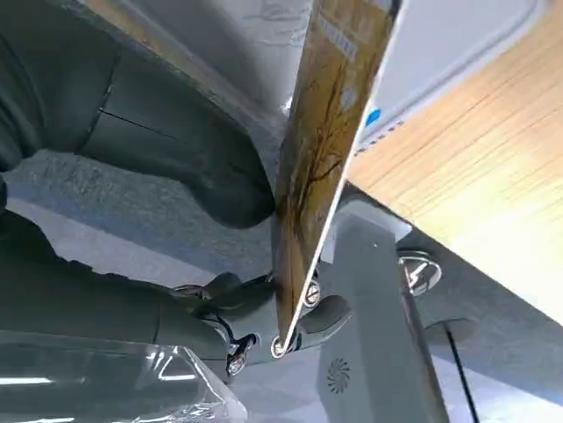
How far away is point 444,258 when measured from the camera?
151.3 centimetres

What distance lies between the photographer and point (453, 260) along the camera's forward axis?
59.86 inches

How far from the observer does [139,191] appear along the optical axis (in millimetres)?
1133

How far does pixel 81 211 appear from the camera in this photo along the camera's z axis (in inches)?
44.98

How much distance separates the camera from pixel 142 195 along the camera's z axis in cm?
114.6

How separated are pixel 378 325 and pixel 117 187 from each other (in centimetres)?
84.4

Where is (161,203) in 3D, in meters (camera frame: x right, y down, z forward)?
(-0.378, -0.026, 1.187)

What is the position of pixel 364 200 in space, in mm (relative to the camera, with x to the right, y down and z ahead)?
(258, -34, 1196)

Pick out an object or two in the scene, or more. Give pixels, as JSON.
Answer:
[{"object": "card", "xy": [321, 168]}, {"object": "pale sensor", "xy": [461, 45]}]

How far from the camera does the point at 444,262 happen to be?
1.53 meters

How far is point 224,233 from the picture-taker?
4.370 ft

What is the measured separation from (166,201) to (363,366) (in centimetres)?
74.1

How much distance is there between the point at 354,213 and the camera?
4.074 ft
